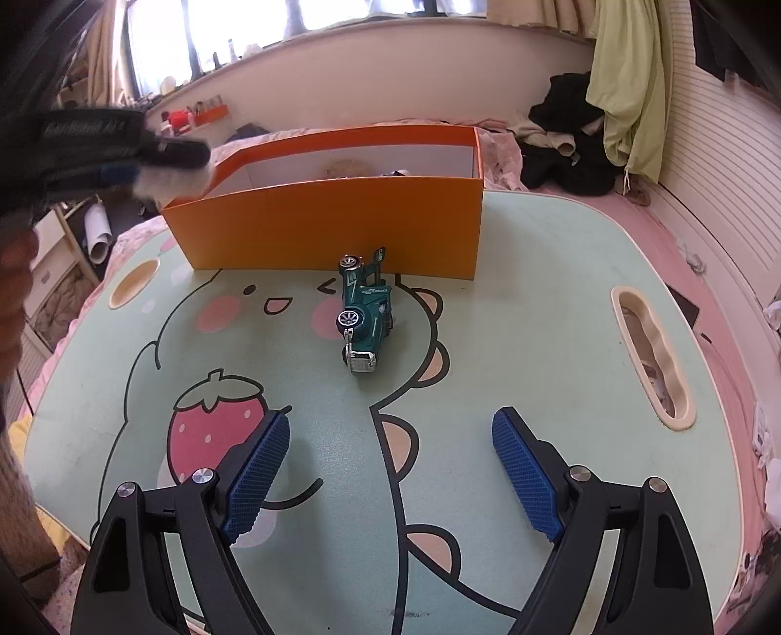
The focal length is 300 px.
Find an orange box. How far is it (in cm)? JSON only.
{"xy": [332, 225], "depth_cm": 16.5}
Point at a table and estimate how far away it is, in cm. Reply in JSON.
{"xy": [537, 292], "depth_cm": 17.0}
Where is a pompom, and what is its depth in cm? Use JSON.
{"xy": [171, 178], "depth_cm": 11.8}
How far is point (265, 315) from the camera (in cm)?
17.8
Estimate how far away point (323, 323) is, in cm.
16.9
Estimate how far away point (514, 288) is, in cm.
17.4
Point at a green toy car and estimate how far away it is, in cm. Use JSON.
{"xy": [366, 322], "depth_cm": 13.0}
